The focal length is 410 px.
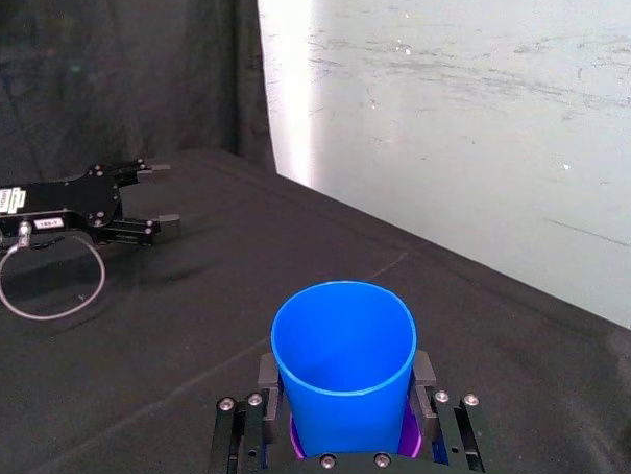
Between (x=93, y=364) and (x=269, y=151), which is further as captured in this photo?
(x=269, y=151)

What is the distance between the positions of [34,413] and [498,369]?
0.355 m

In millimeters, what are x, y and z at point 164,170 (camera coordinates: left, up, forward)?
(156, 68, 426)

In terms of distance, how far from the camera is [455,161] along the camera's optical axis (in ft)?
2.429

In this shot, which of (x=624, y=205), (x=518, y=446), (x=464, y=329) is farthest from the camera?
(x=624, y=205)

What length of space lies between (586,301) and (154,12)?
0.876 meters

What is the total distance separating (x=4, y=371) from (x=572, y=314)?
0.500 metres

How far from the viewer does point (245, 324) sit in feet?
1.251

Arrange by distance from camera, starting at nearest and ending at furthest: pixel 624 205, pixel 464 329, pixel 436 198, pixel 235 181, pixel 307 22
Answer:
pixel 464 329 < pixel 624 205 < pixel 235 181 < pixel 436 198 < pixel 307 22

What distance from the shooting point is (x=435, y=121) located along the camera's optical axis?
0.748 m

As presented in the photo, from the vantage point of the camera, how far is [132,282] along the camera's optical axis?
1.469ft

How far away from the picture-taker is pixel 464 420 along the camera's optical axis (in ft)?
0.485

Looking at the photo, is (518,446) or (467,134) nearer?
(518,446)

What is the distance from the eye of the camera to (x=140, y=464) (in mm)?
265

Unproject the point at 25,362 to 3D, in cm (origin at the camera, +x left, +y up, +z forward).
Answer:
(24.7, -10.7, 34.8)

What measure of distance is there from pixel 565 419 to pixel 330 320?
0.210 m

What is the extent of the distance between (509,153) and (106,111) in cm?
70.3

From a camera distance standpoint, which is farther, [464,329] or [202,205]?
[202,205]

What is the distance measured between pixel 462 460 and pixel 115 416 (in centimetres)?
26.1

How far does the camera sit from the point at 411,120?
0.789m

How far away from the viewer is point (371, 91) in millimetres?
846

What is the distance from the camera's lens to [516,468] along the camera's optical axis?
0.252 metres

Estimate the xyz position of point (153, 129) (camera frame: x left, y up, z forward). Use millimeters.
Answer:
(319, 211, 813)
